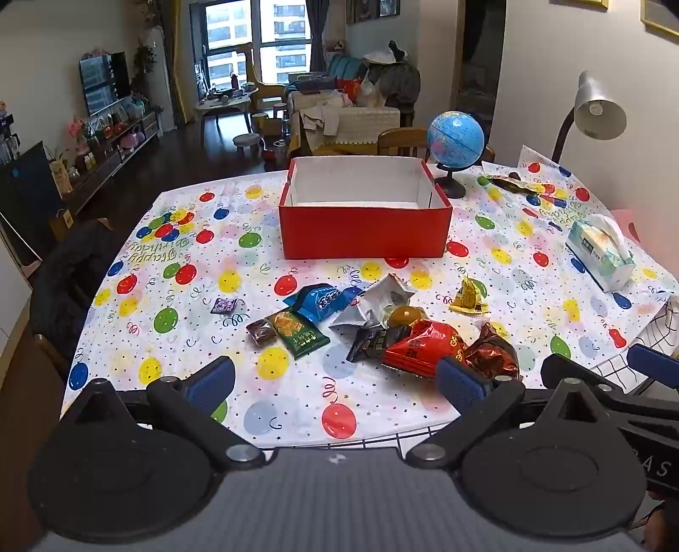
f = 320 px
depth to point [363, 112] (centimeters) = 196.5
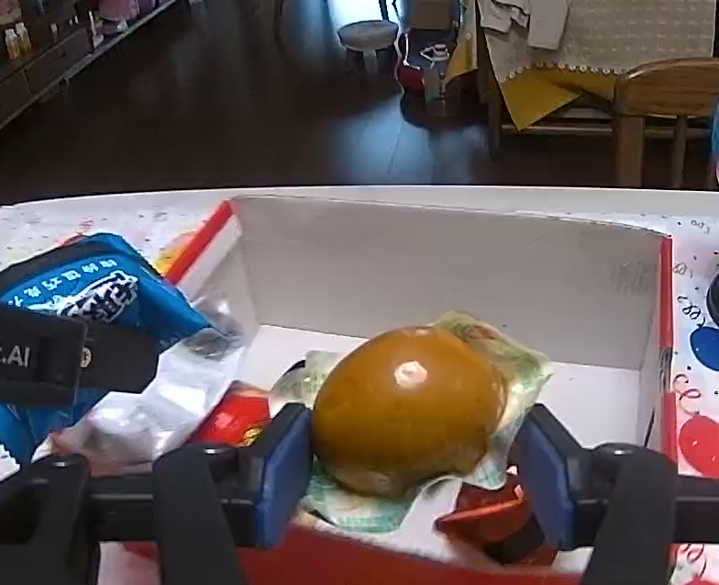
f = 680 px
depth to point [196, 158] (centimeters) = 242.2
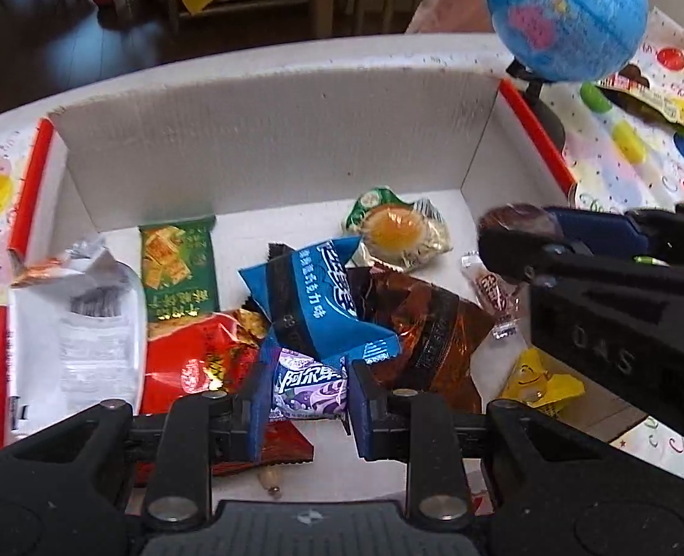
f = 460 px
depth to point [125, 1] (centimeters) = 167.9
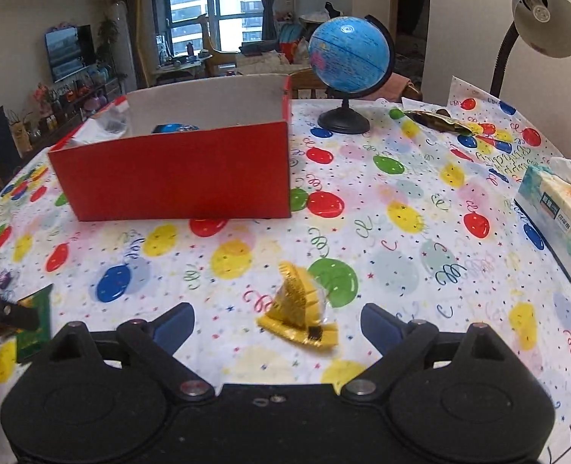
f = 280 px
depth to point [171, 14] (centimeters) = 345.3
